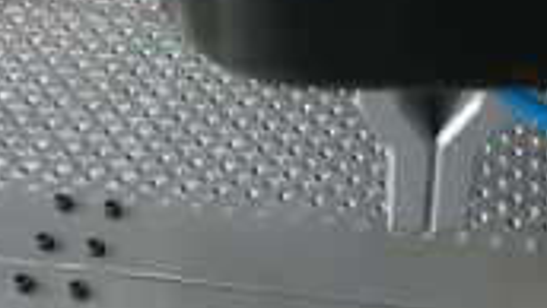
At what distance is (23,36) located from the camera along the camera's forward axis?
70.3 cm

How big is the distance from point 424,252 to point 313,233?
66 mm

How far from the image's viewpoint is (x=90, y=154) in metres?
0.617

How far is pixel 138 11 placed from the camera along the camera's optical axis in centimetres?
72.1

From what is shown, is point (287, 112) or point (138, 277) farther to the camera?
point (287, 112)

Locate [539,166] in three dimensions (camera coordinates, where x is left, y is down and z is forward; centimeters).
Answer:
(-16.6, 0.8, 59.4)

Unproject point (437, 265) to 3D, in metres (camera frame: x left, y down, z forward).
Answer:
(-0.093, 0.063, 0.543)

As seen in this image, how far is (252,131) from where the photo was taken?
62.6cm

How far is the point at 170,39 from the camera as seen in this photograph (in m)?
0.696

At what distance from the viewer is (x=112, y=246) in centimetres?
56.3

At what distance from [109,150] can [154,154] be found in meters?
0.028

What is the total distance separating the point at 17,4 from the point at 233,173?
0.789ft

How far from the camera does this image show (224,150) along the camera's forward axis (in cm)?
61.4

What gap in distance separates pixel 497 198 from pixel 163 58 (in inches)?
9.98

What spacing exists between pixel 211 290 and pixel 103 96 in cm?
18.2

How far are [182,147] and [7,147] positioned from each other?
0.358 feet

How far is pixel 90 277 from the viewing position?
548 millimetres

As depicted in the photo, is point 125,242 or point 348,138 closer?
point 125,242

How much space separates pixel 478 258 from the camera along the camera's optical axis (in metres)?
0.545

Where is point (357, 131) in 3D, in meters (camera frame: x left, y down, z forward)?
(-0.054, -0.014, 0.622)
